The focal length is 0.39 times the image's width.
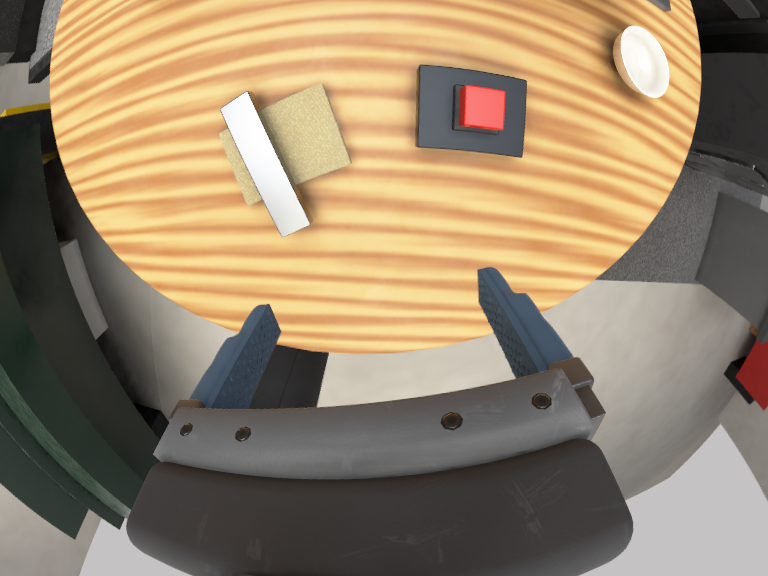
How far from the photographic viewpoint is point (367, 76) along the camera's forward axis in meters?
0.293

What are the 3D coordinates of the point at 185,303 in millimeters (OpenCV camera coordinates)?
(-349, 27, 444)

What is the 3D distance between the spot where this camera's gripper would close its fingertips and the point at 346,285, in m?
0.276

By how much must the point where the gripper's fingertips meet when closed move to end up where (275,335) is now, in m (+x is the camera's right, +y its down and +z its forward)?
(-0.053, 0.018, 0.000)

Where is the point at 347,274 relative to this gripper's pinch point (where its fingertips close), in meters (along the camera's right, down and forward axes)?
(-0.045, -0.027, 0.263)

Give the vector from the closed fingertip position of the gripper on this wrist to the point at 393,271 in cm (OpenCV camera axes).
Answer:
(1.9, -3.1, 26.1)

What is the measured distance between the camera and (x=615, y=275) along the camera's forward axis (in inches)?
48.14

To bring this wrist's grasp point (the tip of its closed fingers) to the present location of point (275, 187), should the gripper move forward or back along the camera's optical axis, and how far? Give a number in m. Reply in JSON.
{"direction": "forward", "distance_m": 0.176}

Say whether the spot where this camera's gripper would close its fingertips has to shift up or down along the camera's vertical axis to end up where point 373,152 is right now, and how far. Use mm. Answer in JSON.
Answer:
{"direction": "up", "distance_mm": 174}

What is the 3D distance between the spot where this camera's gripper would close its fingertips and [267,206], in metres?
0.257

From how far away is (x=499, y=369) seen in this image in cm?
150.8

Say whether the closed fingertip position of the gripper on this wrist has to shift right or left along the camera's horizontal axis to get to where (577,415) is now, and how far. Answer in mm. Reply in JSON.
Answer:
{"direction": "right", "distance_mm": 47}

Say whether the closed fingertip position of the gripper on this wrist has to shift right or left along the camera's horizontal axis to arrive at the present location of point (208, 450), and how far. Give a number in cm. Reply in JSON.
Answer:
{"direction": "left", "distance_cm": 3.8}

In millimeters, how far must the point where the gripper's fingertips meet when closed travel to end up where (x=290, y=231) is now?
245

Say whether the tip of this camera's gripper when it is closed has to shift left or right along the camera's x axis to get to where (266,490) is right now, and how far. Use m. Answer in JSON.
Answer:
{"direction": "left", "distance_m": 0.018}

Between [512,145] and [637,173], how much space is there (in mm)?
253

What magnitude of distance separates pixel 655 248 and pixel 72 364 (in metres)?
3.210

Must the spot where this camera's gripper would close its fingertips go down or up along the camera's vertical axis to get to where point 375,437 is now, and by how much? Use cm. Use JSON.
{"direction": "down", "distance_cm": 2.4}

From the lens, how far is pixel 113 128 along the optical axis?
0.291m

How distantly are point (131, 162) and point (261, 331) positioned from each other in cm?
44.5
